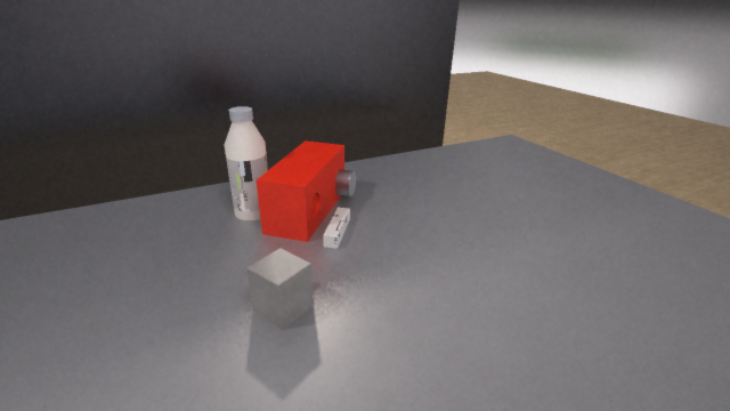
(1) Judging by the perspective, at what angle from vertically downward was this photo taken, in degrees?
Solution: 62
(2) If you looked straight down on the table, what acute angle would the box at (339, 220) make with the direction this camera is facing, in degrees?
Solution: 10
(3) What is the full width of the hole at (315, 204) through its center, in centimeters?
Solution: 3.3
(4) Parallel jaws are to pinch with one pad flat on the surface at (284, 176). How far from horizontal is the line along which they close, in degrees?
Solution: 90
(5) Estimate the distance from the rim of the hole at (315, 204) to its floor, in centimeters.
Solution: 0.5
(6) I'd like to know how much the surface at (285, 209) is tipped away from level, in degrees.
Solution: 90
